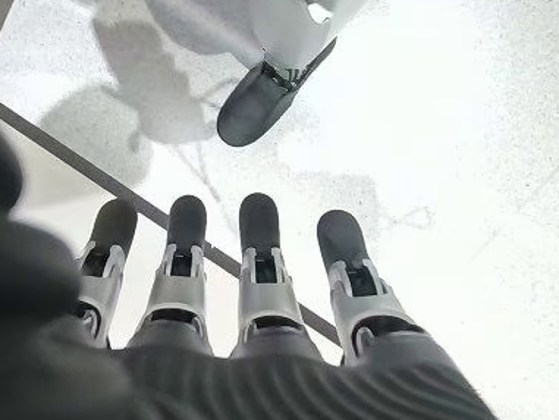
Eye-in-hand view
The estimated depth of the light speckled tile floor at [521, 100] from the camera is 0.544 m.
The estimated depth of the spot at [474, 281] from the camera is 0.592 m.
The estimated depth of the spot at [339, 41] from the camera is 0.529 m.
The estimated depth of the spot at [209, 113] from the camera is 0.547 m.
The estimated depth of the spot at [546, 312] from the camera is 0.598 m.
